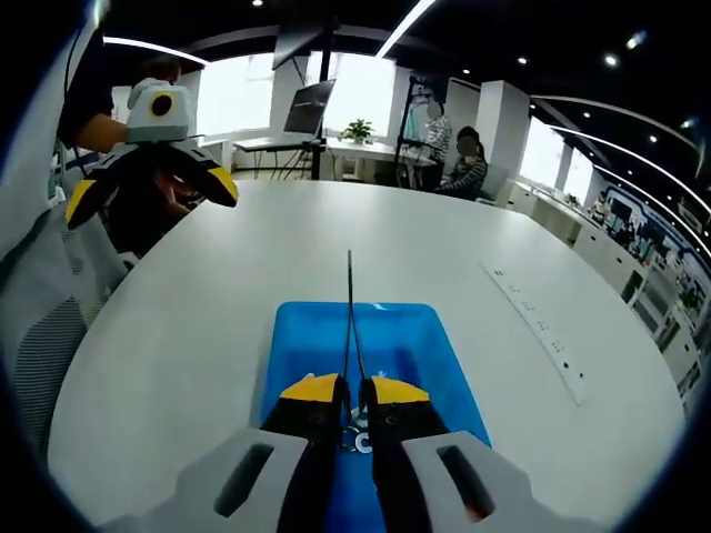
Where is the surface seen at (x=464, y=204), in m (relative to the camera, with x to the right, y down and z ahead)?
(0.366, -0.225, 0.712)

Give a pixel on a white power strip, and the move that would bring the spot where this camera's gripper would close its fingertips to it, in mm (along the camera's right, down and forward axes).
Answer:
(538, 327), offset (247, 15, 121)

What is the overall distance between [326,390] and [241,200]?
52.7 centimetres

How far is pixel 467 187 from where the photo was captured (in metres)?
1.733

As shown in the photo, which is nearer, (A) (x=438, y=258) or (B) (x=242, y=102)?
(A) (x=438, y=258)

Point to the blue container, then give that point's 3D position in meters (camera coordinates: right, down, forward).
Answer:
(298, 345), at (-0.048, 0.061, 0.182)

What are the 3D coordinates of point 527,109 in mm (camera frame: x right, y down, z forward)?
(3069, -2917, 2596)

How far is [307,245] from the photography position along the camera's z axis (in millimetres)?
344

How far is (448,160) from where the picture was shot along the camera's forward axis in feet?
7.620

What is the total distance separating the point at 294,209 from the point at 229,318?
0.315 m

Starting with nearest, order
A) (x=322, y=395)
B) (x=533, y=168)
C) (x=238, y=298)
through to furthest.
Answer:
(x=322, y=395) < (x=238, y=298) < (x=533, y=168)

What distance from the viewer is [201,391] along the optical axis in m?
0.139

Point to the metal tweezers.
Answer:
[349, 301]

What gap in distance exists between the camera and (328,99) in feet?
2.109

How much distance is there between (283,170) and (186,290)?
4.256 metres

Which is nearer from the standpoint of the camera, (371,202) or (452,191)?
(371,202)

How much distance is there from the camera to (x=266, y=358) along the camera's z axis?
18.0 cm

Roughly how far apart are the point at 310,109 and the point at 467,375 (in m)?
0.930

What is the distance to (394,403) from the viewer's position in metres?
0.081

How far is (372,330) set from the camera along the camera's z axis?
18.7 centimetres
